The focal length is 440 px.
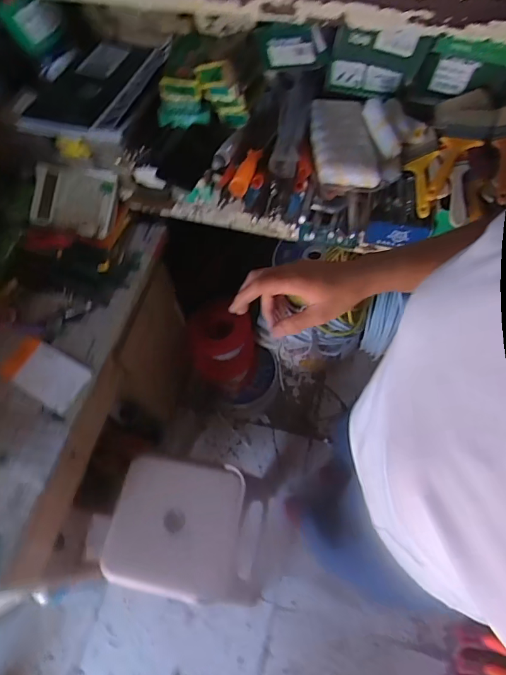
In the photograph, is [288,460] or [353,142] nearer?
[353,142]

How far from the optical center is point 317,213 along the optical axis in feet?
2.597

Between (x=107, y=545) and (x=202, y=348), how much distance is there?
0.563 metres

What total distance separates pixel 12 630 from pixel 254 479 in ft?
2.920

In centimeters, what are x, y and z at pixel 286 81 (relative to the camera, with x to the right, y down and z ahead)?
(7.1, -53.5, 92.2)

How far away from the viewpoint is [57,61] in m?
0.909

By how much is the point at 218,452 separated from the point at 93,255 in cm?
79.2

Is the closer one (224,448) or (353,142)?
(353,142)

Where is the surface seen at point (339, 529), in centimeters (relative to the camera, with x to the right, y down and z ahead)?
(26.6, 59.2, 136.1)

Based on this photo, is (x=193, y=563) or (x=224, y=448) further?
(x=224, y=448)

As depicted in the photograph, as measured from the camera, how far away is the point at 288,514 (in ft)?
4.508

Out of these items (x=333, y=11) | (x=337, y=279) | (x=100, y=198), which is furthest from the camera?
(x=100, y=198)

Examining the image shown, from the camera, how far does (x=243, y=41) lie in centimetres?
84.3

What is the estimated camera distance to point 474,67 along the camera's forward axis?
0.785 meters

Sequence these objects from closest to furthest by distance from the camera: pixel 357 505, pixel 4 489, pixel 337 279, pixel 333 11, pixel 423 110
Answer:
pixel 337 279
pixel 333 11
pixel 4 489
pixel 423 110
pixel 357 505

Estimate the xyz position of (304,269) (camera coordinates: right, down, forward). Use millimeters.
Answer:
(54, -72, 465)

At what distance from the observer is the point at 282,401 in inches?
60.06

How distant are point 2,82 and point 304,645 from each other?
1.556m

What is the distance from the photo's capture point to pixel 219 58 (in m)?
0.821

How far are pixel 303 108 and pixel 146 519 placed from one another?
898 mm

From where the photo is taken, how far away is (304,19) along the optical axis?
54.4cm

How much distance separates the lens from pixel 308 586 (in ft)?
4.337

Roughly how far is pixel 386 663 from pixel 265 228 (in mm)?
1224
